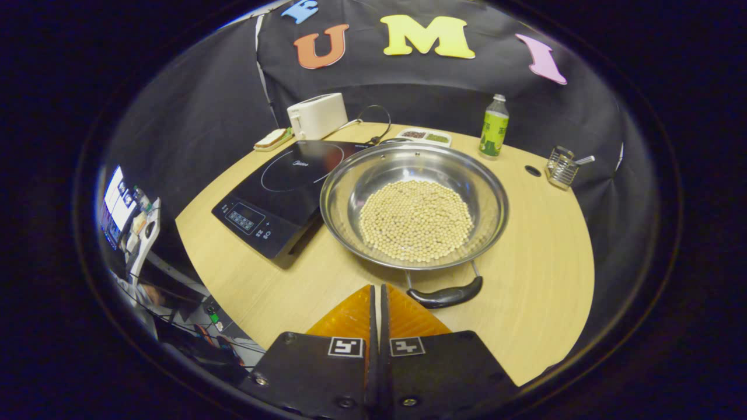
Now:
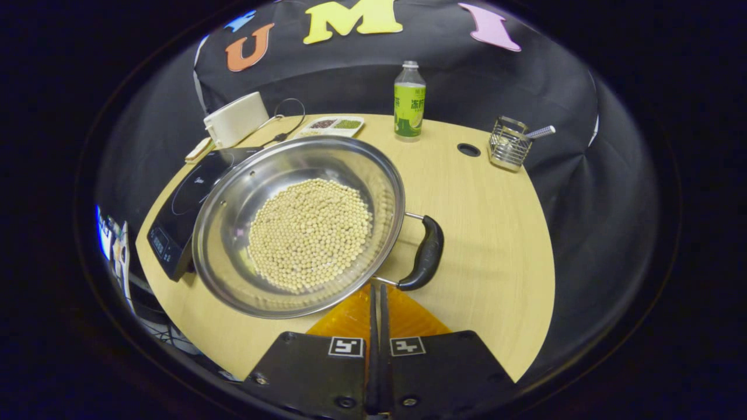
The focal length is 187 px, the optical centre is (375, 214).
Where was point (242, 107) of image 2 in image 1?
[328, 104]
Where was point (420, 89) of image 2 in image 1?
[506, 119]
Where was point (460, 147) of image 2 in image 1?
[526, 168]
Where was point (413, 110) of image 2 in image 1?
[499, 135]
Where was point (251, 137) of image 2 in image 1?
[336, 135]
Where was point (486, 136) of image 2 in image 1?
[544, 160]
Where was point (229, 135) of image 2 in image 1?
[315, 128]
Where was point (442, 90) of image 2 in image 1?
hidden
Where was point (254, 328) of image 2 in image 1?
hidden
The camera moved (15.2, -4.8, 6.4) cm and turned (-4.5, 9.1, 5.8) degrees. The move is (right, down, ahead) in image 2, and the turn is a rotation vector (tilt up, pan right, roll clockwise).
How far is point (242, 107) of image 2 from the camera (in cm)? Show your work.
Match in image 1: (328, 104)
Lens distortion: too large to triangulate
Depth ≈ 39.9 cm
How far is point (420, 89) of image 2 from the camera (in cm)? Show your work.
Match in image 1: (506, 119)
Lens distortion: too large to triangulate
Depth ≈ 27.6 cm
